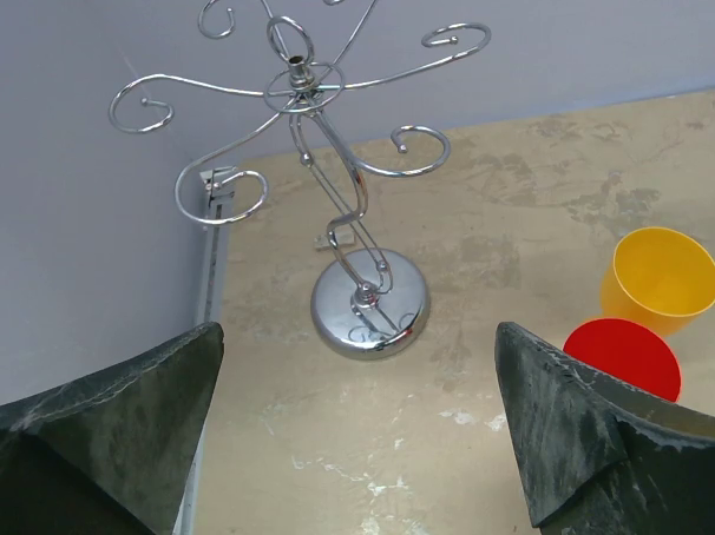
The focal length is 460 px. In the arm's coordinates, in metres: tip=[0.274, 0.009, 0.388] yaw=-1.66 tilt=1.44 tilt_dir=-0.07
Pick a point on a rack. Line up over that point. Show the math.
Rack: pixel (371, 298)
Going straight down, the gripper lands at: (422, 496)
Gap right in the image ~ -0.050 m
Gap up in the image ~ 0.211 m
Image right, in the arm's axes = (cos(yaw), sin(yaw)) = (cos(-1.66), sin(-1.66)) = (-0.089, -0.996)
Image up, in the arm's axes = (-sin(yaw), cos(yaw)) = (0.996, -0.089)
Move = gap right * image right + gap up * image up = -0.050 * (-0.089, -0.996) + 0.211 * (0.996, -0.089) = (0.215, 0.031) m
Goal = tip + move = (0.274, 0.009) + (0.215, 0.031) = (0.489, 0.040) m
Length of the move = sqrt(0.215**2 + 0.031**2) = 0.217 m
Lined up before the move (within 0.02 m)? 0.217 >= 0.02, so no
